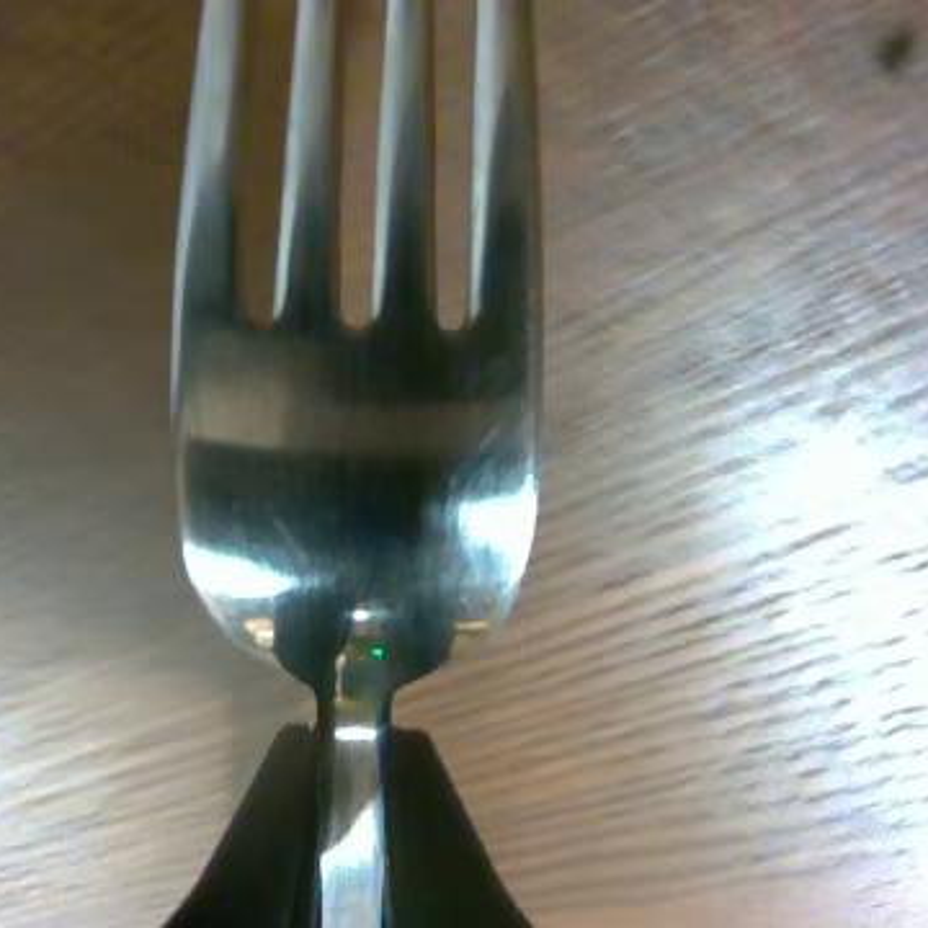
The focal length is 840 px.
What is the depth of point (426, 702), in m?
0.10
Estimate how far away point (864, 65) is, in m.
0.07
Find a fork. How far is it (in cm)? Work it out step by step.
Pixel: (351, 426)
Opposite edges: (179, 464), (537, 464)
Span in the image = 537 - 179 = 358 px
Actual span ≈ 2.9 cm
Depth = focal length * actual span / span in the image = 840 * 2.9 / 358 = 6.8 cm
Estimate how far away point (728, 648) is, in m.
0.10
